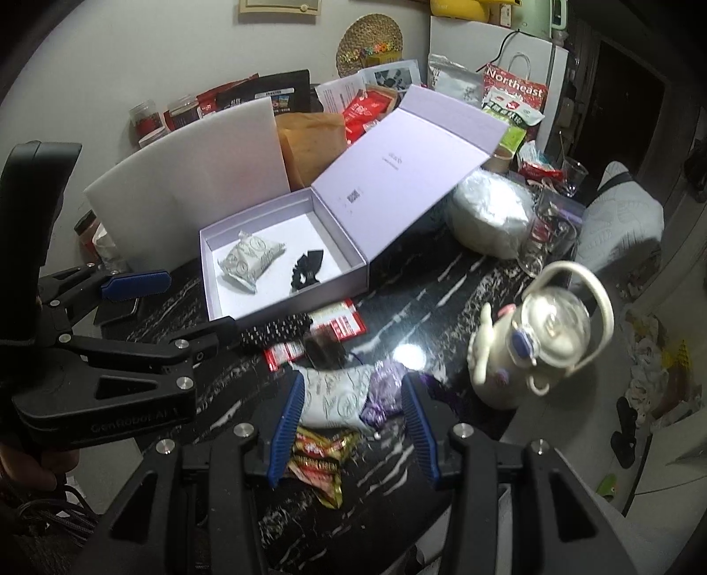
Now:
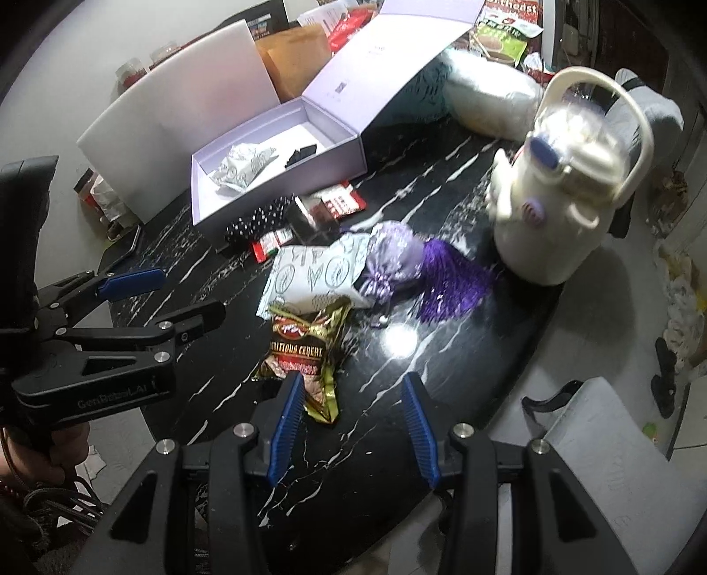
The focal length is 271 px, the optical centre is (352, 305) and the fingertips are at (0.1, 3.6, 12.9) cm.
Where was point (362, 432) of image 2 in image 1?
[359, 512]
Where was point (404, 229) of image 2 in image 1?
[400, 369]
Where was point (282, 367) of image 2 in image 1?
[304, 474]
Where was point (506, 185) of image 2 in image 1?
[485, 351]
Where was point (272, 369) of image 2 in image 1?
[295, 473]
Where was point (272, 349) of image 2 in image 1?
[296, 460]
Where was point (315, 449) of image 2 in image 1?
[322, 523]
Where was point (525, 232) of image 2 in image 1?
[494, 388]
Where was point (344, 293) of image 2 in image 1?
[353, 423]
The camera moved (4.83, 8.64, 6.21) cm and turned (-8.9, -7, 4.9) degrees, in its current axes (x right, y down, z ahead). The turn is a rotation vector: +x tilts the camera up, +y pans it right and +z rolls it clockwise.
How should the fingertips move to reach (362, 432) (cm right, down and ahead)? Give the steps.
Match in image 1: (359, 512)
Lens distortion: too large to triangulate
Depth: about 20.5 cm
Right of the camera: about 0.9 cm
Down from the camera: about 10.4 cm
From the fingertips = (right, down, depth) - fingertips = (0.9, 10.4, 20.5) - (0.1, 3.6, 12.9) = (0.8, 6.8, 7.6) cm
Between the fingers? no
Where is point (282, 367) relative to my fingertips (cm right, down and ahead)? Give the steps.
Match in image 1: (304, 474)
Lens distortion: noticeable, but triangulation still works here
Corrected for the turn = (304, 474) rotated by (8.9, 7, -4.9) degrees = (352, 421)
Disparity in x = 352 - 282 = 70 px
Pixels from centre = 352 - 352 = 0 px
Depth = (focal length * move right - pixels from centre * move ahead) / disparity = (271 * 4.83 - 0 * 6.21) / 70 = (1308.93 - 0) / 70 = 1308.93 / 70 = 18.7 cm
Right of the camera: about -5.0 cm
Down from the camera: about 4.5 cm
From the fingertips = (right, down, depth) - fingertips = (-5.0, 4.5, 18.7) - (0.1, 3.6, 12.9) = (-5.1, 0.9, 5.8) cm
Between the fingers? no
